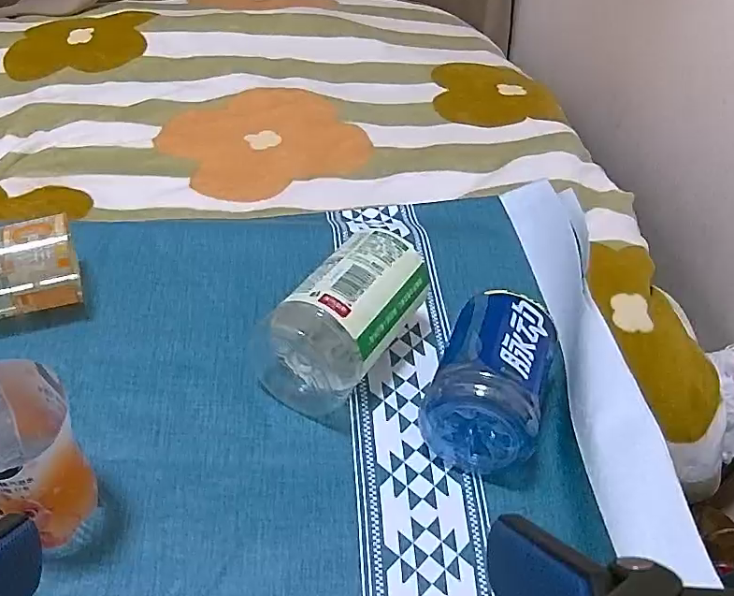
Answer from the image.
Find the depth of the point at (210, 310). (in centimeters) -> 42.9 cm.
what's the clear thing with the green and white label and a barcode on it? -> it's a clear plastic bottle, or part of one, lying on its side.
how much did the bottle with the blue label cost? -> i can't tell its price from the photo.
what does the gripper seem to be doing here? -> it looks like it's about to pick up or sort the plastic containers lying on the cloth.
